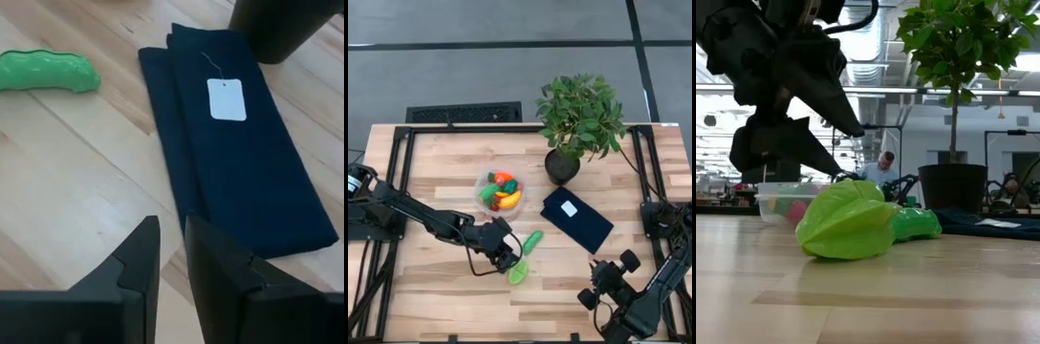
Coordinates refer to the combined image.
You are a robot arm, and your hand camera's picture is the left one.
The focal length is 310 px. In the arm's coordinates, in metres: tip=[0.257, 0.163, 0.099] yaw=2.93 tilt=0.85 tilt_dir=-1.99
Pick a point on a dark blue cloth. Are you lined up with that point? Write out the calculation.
Dark blue cloth: pixel (238, 143)
Going straight down, the gripper lands at: (118, 277)
Offset right in the picture ≈ 0.104 m
Offset up in the picture ≈ 0.121 m
Picture right, in the arm's axes = (cos(yaw), sin(yaw)) = (cos(2.93), sin(2.93)) = (-0.978, 0.210)
Picture up, in the arm's axes = (-sin(yaw), cos(yaw)) = (-0.210, -0.978)
Move = offset right * picture right + offset up * picture up = 0.104 * (-0.978, 0.210) + 0.121 * (-0.210, -0.978) = (-0.127, -0.096) m
Goal = tip + move = (0.257, 0.163) + (-0.127, -0.096) = (0.130, 0.067) m
Length of the move = sqrt((-0.127)^2 + (-0.096)^2) = 0.159 m
Lined up (within 0.02 m)? 0.159 >= 0.02, so no
